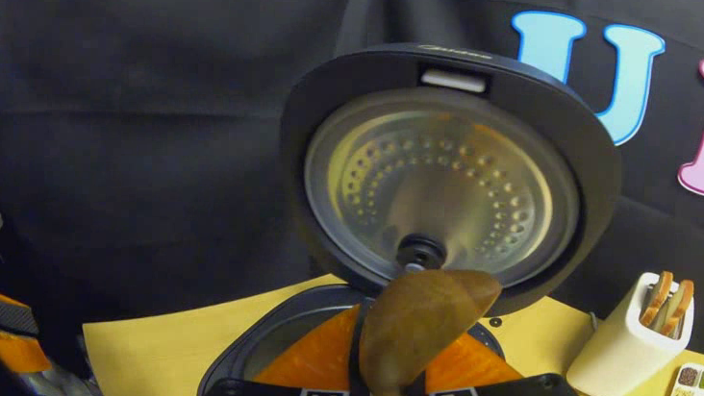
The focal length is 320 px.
The spoon near 422,322 sits 9 centimeters from the camera.
Point 200,362 sits 35 centimeters from the camera.
Of point 234,253 and point 591,307, the more distant from the viewpoint is point 234,253.
The distance between the lens and point 202,27 is 70 centimeters.
